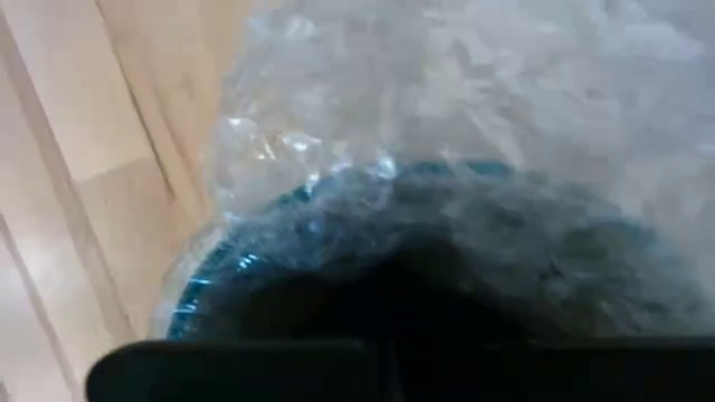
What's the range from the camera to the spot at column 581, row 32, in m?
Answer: 0.127 meters
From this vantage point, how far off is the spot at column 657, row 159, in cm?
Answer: 13.2 centimeters
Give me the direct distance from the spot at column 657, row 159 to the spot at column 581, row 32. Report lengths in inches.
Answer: 2.1 inches
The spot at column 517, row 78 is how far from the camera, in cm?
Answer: 13.2 centimeters
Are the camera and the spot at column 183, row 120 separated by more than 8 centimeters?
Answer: yes
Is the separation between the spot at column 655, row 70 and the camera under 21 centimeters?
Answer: yes
